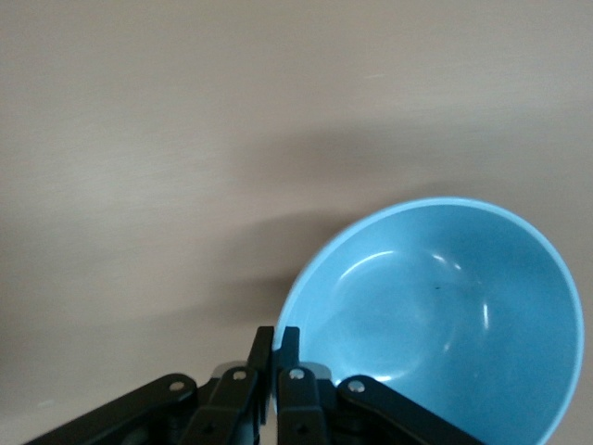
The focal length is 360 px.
1. From where this photo was taken, how far away is the spot at pixel x=86, y=245 (centimeters)? Roughly is fine.
20 centimetres
2. Estimate the true distance between the spot at pixel x=126, y=324 and the spot at pixel x=500, y=226. (Unit: centimeters) Roughly is fine.
21 centimetres
3. What distance is the spot at pixel x=500, y=226 from the camera at (centimeters)? Roughly is fine.
16 centimetres
4. At what distance from the camera does the spot at pixel x=367, y=146 appear (centimeters)? Roughly is fine.
21 centimetres
5. Calculate the distance from the spot at pixel x=438, y=354 to the spot at pixel x=206, y=376. (Unit: centimeters) Roughly is fine.
14 centimetres
